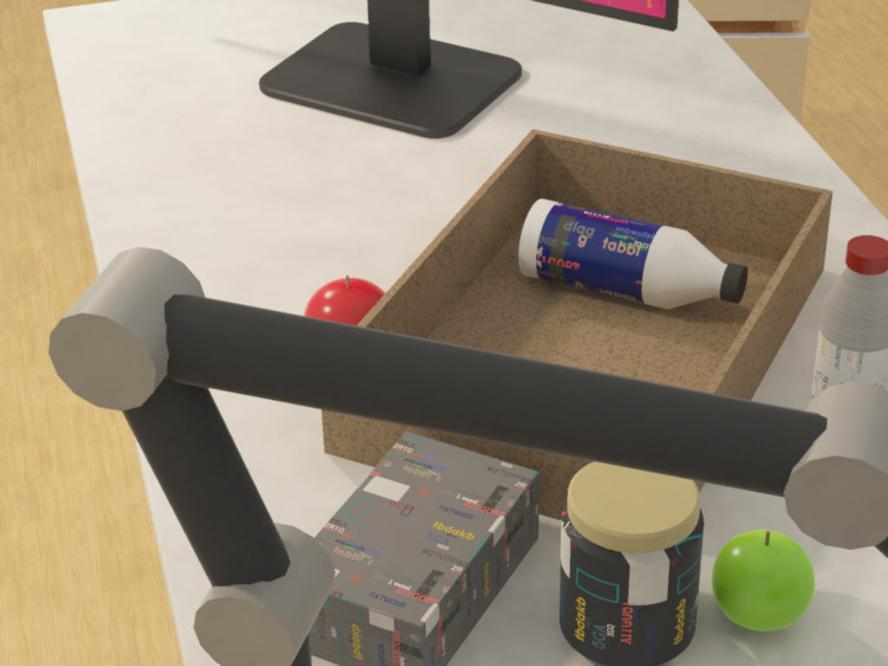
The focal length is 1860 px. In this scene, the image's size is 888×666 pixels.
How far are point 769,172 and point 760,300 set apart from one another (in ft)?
1.090

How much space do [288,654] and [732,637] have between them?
328mm

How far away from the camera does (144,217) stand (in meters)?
1.616

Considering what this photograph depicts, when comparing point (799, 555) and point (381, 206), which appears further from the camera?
point (381, 206)

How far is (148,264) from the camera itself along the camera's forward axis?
0.928 m

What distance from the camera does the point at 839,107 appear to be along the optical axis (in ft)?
11.487

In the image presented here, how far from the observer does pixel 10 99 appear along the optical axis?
3589mm

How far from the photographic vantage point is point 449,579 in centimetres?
114.0

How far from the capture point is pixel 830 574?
4.015ft

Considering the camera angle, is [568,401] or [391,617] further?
[391,617]

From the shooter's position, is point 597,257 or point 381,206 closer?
point 597,257

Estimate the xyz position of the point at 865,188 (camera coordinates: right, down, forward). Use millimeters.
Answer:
(736, -252, 3251)

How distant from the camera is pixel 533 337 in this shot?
144.9cm

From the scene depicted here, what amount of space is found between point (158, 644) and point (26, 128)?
1441mm

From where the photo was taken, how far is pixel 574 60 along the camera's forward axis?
6.072 feet

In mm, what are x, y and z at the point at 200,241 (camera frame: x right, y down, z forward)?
(-206, -78, 1581)

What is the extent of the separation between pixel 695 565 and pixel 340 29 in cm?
92.9

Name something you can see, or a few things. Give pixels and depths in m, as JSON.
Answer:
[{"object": "monitor", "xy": [417, 67], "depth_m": 1.801}, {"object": "box", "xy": [422, 553], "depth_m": 1.160}]
